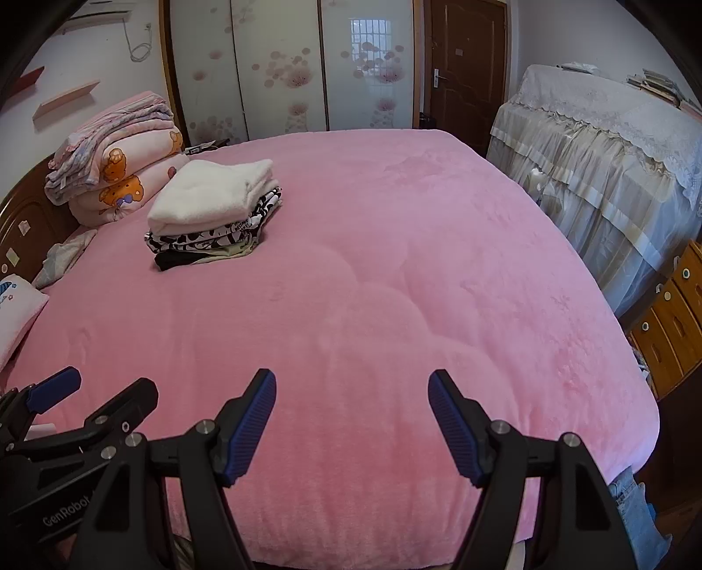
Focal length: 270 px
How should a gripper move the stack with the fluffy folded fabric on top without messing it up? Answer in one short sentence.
Support the stack from underneath and lift it slowly, keeping it level so the folds stay in place.
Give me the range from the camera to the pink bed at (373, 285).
18.2 inches
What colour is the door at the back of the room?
Dark brown
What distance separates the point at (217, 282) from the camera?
18.9 inches
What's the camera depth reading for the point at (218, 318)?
16.7 inches
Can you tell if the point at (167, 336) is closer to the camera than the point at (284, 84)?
Yep
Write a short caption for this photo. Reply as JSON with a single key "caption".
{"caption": "Gripper fingers in front of a large bed with folded fabrics stacked on it"}
